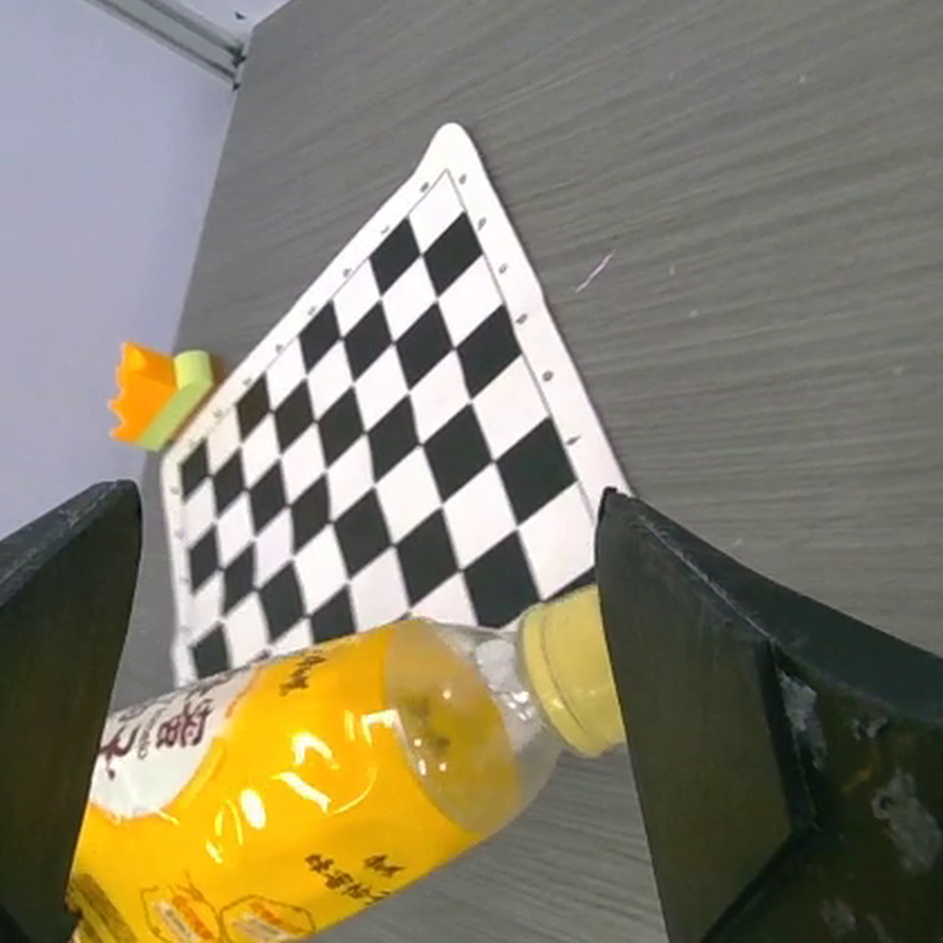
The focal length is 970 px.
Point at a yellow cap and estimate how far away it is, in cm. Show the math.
Position in the image: (576, 650)
Endpoints: (555, 601), (584, 753)
Apparent size = √((584 − 555)² + (753 − 601)²) = 155 px
Actual size ≈ 2.9 cm
Depth = focal length × actual size ÷ apparent size = 970 × 2.9 ÷ 155 = 18.1 cm
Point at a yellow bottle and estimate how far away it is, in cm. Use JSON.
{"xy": [307, 776], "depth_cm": 19.3}
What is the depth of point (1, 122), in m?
0.782
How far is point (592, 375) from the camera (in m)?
0.417
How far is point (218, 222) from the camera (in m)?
0.775
